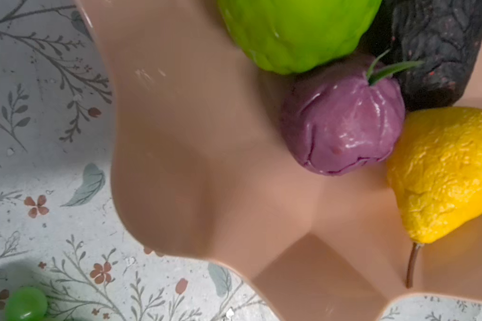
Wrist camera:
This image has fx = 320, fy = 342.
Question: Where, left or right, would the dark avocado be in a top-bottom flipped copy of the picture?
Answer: right

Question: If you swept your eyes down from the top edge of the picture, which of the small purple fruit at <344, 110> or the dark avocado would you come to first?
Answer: the dark avocado

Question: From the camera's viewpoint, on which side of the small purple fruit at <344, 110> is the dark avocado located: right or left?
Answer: right

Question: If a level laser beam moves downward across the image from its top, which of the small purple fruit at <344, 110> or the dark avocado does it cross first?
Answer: the dark avocado

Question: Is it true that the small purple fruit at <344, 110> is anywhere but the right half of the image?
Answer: no

